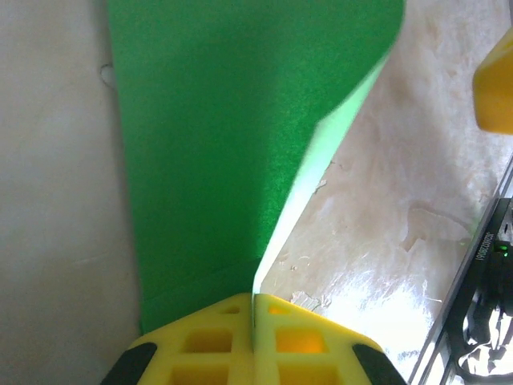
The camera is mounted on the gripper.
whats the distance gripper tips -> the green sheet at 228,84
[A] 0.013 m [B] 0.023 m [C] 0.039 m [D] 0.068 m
[D] 0.068 m

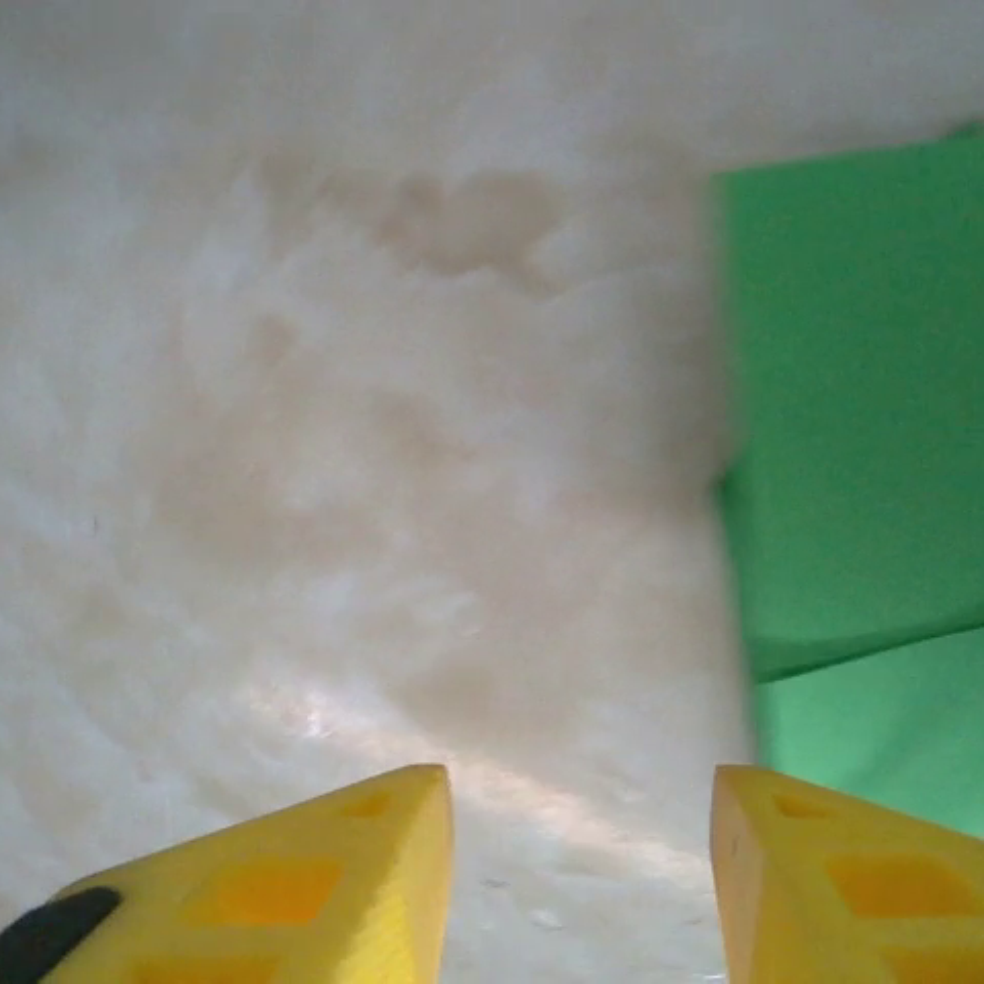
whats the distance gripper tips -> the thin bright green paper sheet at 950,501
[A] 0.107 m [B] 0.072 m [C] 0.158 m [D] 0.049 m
[A] 0.107 m

